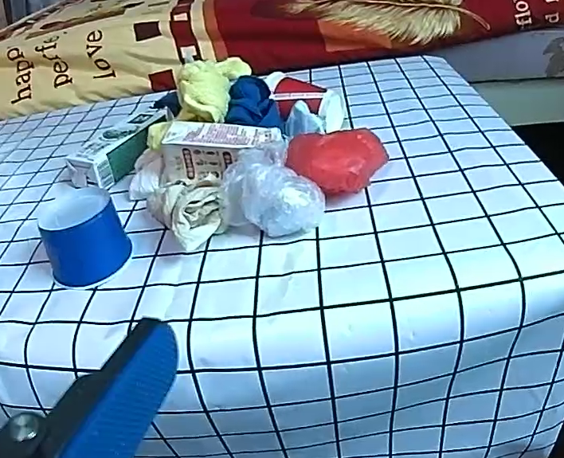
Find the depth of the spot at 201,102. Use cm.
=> Roughly 44.1 centimetres from the viewpoint.
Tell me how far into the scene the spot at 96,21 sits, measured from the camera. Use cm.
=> Its depth is about 81.4 centimetres.
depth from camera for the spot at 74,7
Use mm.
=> About 1320 millimetres.
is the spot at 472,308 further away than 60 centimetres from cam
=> No.
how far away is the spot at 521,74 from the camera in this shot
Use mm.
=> Estimated at 789 millimetres.
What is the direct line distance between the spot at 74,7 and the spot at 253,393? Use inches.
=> Straight line: 56.1 inches.
